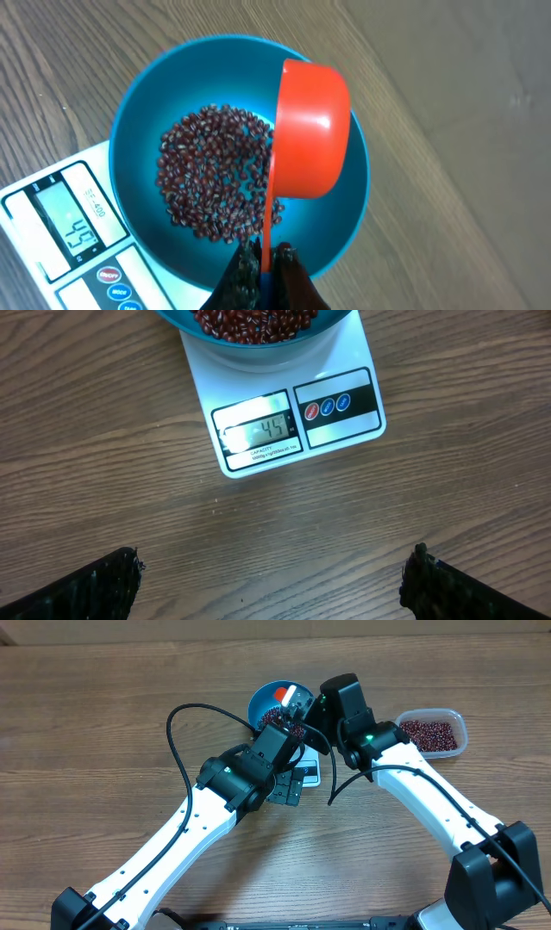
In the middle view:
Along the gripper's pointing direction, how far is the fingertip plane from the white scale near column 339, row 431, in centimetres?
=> About 16.4 centimetres along the axis.
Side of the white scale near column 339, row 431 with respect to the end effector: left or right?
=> Right for the white scale near column 339, row 431.
